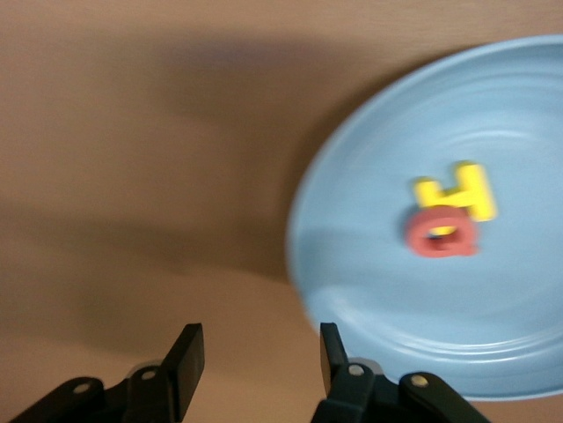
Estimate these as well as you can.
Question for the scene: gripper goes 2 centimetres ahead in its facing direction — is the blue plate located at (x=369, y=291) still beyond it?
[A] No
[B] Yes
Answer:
B
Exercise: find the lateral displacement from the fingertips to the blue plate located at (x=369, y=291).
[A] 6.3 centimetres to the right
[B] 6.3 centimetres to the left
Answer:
A
